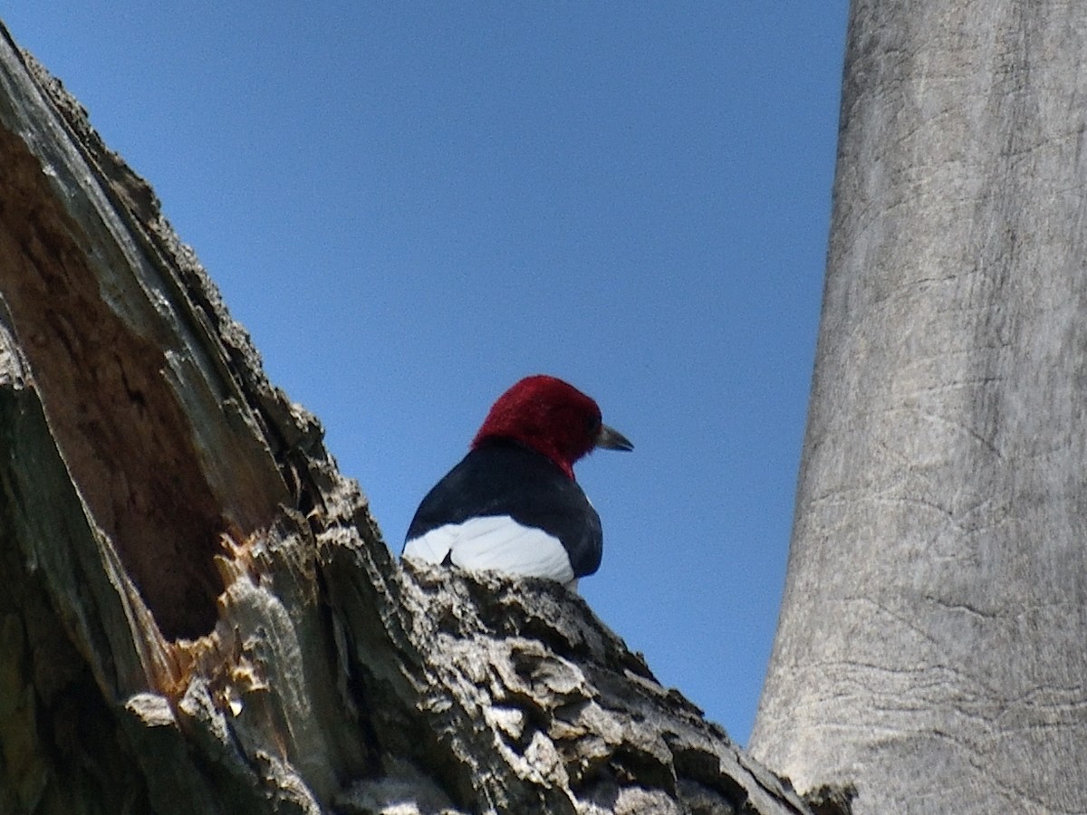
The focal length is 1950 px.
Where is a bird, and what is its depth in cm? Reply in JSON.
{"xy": [521, 489], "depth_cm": 84.1}
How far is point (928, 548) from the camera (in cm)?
56.7
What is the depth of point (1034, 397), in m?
0.57
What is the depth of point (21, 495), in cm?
43.4
